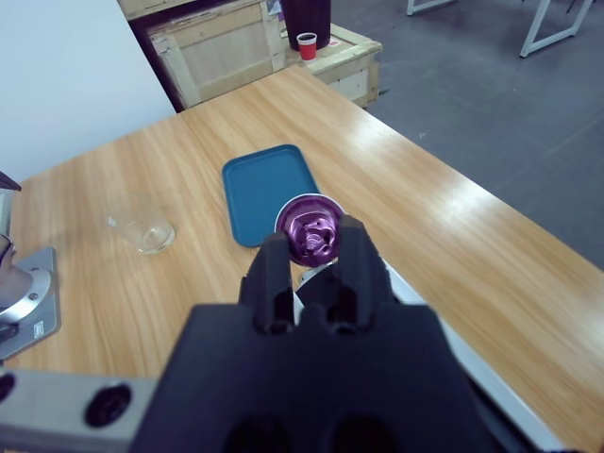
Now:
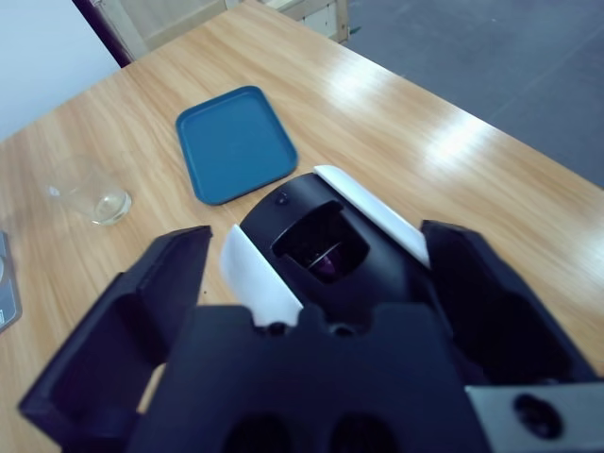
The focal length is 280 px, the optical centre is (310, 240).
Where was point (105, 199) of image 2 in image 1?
[151, 230]
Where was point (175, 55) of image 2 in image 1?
[225, 108]
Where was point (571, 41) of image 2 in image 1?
[589, 115]
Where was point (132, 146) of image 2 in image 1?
[180, 185]
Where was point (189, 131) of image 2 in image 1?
[233, 179]
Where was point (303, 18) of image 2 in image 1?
[338, 80]
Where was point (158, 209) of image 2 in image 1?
[197, 245]
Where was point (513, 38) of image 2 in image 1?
[532, 108]
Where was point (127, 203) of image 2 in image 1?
[171, 236]
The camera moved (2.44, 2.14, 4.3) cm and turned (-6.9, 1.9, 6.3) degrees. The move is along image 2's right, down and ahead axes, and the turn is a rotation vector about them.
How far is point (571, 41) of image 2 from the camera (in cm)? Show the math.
Same point in image 1: (589, 115)
Lens distortion: too large to triangulate
Depth by eye ≈ 163.5 cm
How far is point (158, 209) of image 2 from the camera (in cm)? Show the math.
Same point in image 1: (197, 245)
Lens distortion: small
Corrected for the turn = (197, 245) rotated by (6.9, -1.9, -6.3) degrees = (185, 224)
Disparity in x = 185 − 158 = 27 px
Pixels from centre = 185 − 310 = -125 px
Depth = (focal length × move right − pixels from centre × move ahead) / disparity = (280 × 2.44 − (-125) × 4.3) / 27 = (683.2 − (-537.5)) / 27 = 1220.7 / 27 = 45.2 cm
